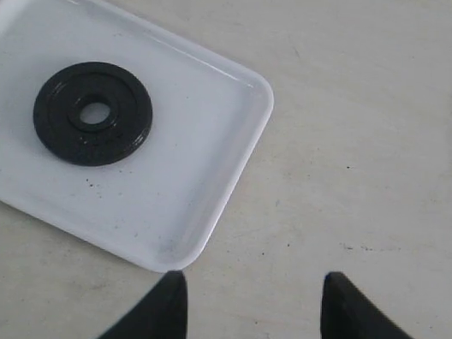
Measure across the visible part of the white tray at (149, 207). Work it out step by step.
Real span ≈ 19.6 cm
Edges: (52, 224), (147, 22)
Span in pixels = √((147 - 52)² + (224 - 22)²) = 223 px
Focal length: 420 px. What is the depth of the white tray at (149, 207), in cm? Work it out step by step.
Depth = focal length · real span / span in pixels = 420 · 19.6 / 223 = 36.9 cm
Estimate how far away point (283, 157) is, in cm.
36.6
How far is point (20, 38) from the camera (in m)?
0.371
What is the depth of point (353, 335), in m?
0.087
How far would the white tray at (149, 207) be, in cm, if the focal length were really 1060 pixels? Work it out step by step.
Depth = focal length · real span / span in pixels = 1060 · 19.6 / 223 = 93.2 cm
